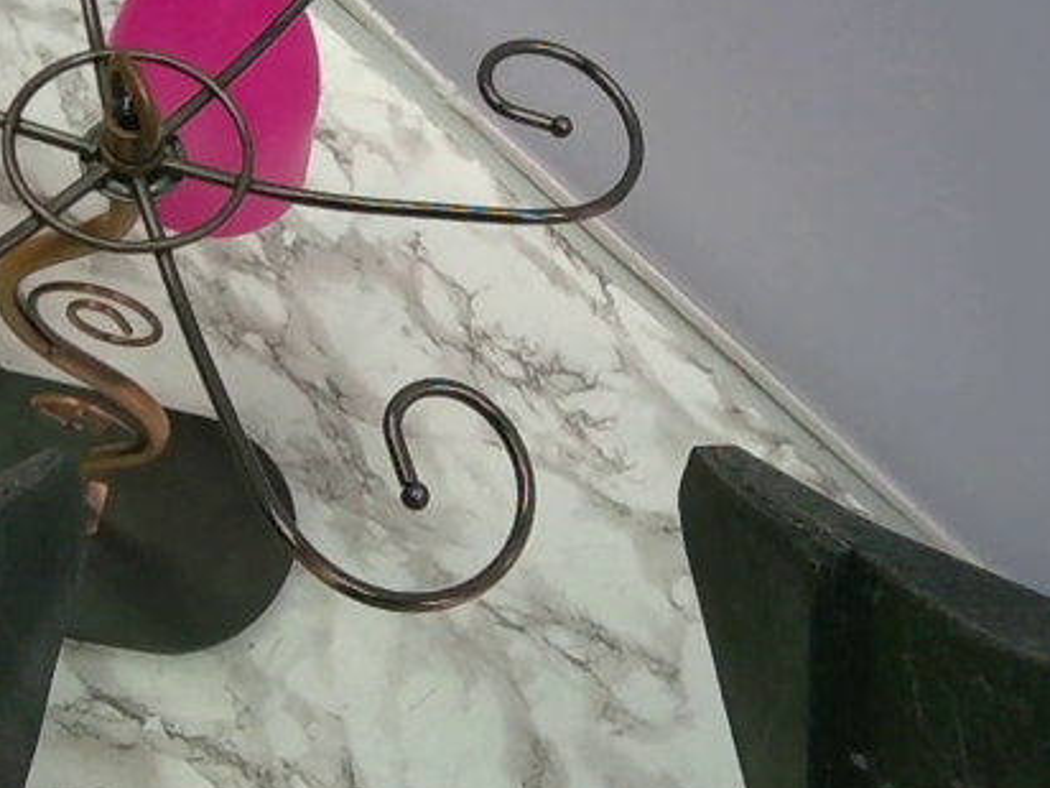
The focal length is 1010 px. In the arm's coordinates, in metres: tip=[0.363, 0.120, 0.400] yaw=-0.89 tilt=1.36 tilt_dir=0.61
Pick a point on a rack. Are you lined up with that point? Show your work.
Rack: at (133, 144)
Going straight down, the gripper lands at: (146, 728)
Gap right in the picture ~ -0.044 m
Gap up in the picture ~ 0.089 m
Picture right, in the arm's axes = (cos(yaw), sin(yaw)) = (cos(-0.89), sin(-0.89)) = (0.629, -0.777)
Picture up, in the arm's axes = (-sin(yaw), cos(yaw)) = (0.777, 0.629)
Move = gap right * picture right + gap up * picture up = -0.044 * (0.629, -0.777) + 0.089 * (0.777, 0.629) = (0.041, 0.090) m
Goal = tip + move = (0.363, 0.120) + (0.041, 0.090) = (0.404, 0.210) m
Distance to move = sqrt(0.041**2 + 0.090**2) = 0.099 m
Lined up (within 0.02 m)? 0.099 >= 0.02, so no
